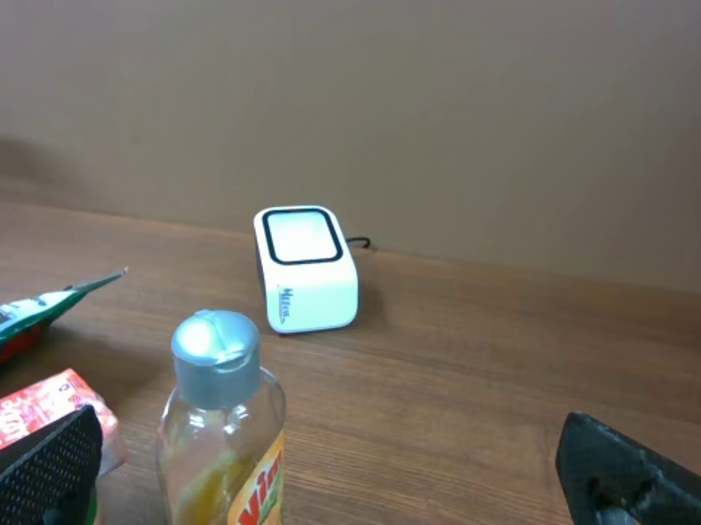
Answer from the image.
Question: Determine the additional camera distance of the point at 62,40 over the point at 573,406. Tell me briefly.
Answer: I'd say 22.1 centimeters.

Question: Determine the additional camera distance of the point at 260,67 over the point at 149,441. Tell me briefly.
Answer: I'd say 25.0 centimeters.

Question: Determine the additional camera distance of the point at 495,257 over the point at 627,139. Tell me briefly.
Answer: I'd say 9.1 centimeters.

Question: If you stretched a string from the point at 181,64 straight to the point at 149,441, how long would it be? Tell me briefly.
Answer: About 47.0 centimeters apart.

Question: Estimate how far from the lens the point at 181,64 is. Tell me briefly.
Answer: Its depth is about 59.3 centimeters.

Question: Roughly how far is the point at 573,406 from the point at 627,139 in the actual scene? Tell me briefly.
Answer: approx 31.4 centimeters

